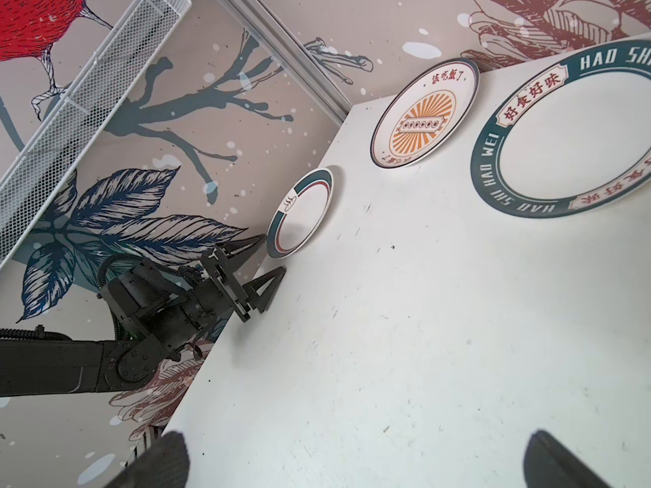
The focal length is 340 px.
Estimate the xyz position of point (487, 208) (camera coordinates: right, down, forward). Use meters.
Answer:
(0.167, -0.034, 0.337)

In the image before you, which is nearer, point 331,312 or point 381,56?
point 331,312

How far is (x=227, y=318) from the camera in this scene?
72.4 centimetres

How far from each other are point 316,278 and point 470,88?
0.320 metres

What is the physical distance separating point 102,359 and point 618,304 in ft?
1.686

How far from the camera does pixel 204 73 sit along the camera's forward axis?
2.129ft

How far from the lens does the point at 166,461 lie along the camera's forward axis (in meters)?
0.088

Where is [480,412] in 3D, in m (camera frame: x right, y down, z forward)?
(0.120, 0.121, 0.250)

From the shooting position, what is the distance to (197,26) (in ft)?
2.067

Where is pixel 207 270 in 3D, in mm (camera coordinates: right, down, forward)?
(-166, 36, 510)

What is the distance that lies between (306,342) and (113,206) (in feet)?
1.364

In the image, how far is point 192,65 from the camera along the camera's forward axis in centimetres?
63.8

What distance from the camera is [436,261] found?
353 millimetres

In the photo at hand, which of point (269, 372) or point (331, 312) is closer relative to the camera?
point (331, 312)

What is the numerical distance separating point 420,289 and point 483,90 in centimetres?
26.3

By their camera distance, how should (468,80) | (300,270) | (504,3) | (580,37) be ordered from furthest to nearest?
(300,270), (468,80), (504,3), (580,37)

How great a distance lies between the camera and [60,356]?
404 mm

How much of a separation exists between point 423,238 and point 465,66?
24.6 centimetres

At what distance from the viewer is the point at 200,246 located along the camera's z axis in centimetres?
69.6

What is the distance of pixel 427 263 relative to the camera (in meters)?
0.362

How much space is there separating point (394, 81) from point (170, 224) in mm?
475

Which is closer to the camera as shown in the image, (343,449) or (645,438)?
(645,438)

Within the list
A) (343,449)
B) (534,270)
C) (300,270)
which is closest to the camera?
(534,270)
